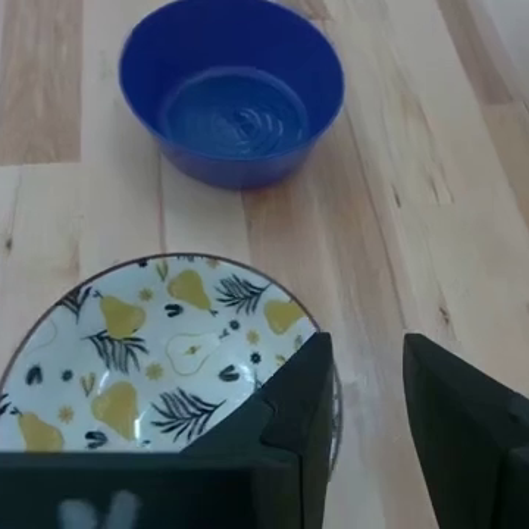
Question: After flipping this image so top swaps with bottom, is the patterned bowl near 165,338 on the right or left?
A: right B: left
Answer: B

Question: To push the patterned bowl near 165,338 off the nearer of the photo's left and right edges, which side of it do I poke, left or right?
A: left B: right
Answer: B

